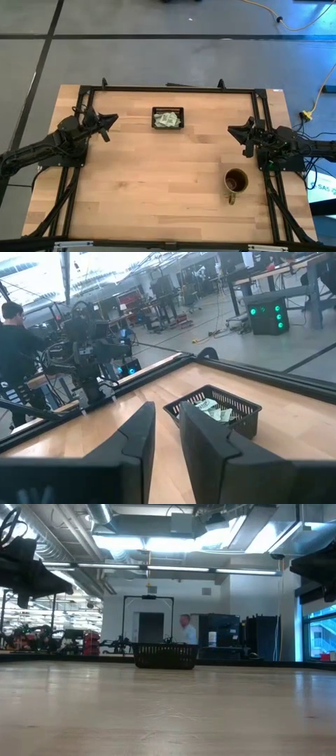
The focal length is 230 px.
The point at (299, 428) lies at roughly 0.37 metres from the camera.
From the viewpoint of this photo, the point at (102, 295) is 4.11 metres away.
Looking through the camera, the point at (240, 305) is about 3.93 metres away.
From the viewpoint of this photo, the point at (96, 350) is 0.57 metres away.
